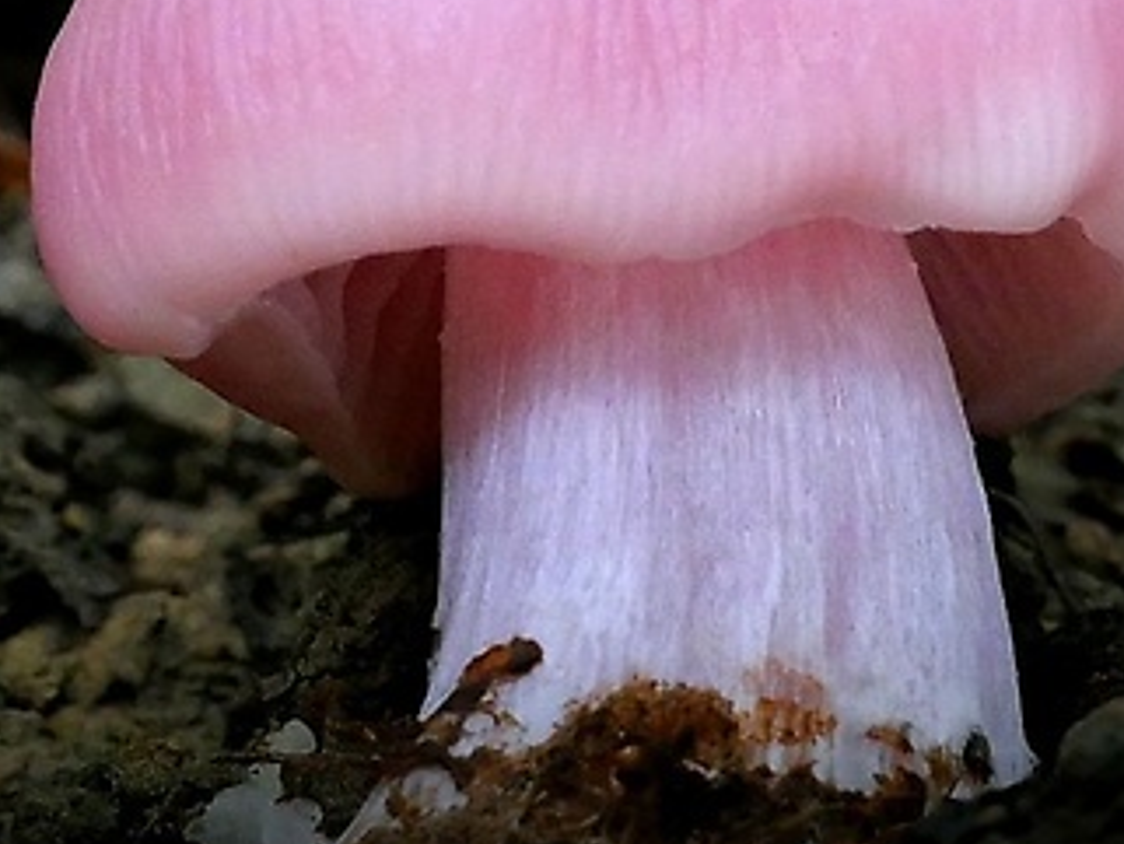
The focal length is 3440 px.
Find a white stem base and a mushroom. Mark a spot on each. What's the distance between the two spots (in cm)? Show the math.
White stem base: pixel (723, 502), depth ~ 17.5 cm
Mushroom: pixel (653, 197), depth ~ 16.0 cm
Gap across the image ~ 1.6 cm
Depth gap = 17.5 - 16.0 = 1.5 cm
Distance = sqrt(gap across the image**2 + depth gap**2) = sqrt(1.6**2 + 1.5**2) = 2.2 cm
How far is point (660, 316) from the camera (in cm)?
17.8
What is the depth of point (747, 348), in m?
0.177
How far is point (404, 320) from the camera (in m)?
0.194
